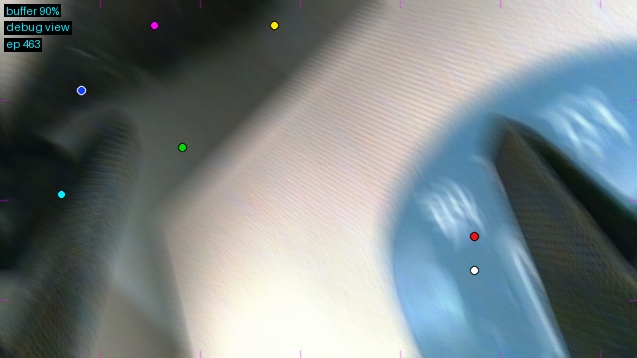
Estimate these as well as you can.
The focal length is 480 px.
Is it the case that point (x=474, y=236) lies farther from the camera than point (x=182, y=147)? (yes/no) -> no
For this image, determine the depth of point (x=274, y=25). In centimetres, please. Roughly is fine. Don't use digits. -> forty-six centimetres
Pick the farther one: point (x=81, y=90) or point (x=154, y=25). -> point (x=154, y=25)
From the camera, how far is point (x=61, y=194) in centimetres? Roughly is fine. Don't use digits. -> nine centimetres
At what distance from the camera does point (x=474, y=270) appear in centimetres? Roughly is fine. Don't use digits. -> fourteen centimetres
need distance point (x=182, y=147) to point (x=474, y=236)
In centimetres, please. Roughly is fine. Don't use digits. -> twenty-four centimetres
